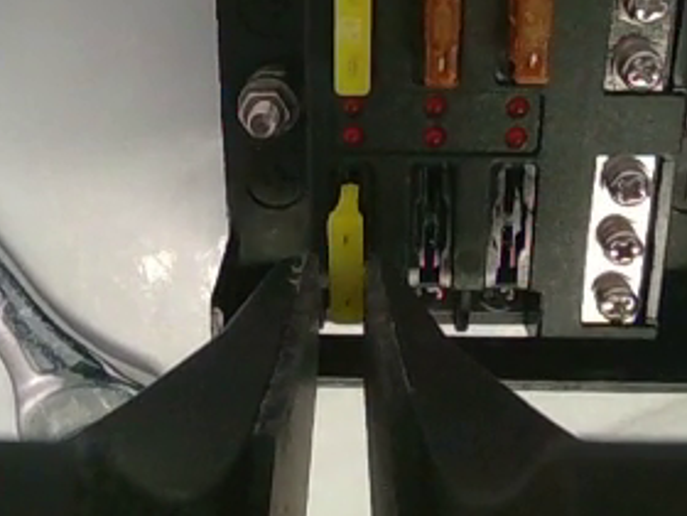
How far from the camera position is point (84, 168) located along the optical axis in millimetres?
180

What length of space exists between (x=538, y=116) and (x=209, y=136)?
6.2 centimetres

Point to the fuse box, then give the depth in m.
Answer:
(671, 111), 0.143 m

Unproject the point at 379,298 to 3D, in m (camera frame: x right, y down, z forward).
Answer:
(0.005, 0.005, 0.126)

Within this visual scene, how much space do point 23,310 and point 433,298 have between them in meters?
0.084

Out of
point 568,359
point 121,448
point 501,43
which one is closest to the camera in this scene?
point 121,448

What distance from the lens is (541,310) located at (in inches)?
6.33

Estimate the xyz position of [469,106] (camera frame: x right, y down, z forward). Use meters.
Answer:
(0.019, -0.023, 0.145)

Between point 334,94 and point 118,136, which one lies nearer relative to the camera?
point 334,94

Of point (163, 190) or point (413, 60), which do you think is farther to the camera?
point (163, 190)

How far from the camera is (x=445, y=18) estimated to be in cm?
13.0

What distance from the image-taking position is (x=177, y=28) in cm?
16.6

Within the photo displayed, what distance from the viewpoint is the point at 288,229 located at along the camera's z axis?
165mm

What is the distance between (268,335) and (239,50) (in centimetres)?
5.8

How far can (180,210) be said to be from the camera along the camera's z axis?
0.600 feet

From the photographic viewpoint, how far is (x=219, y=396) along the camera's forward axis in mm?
91

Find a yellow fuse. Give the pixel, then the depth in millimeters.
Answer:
(344, 239), 154 millimeters

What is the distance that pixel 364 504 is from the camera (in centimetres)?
21.4
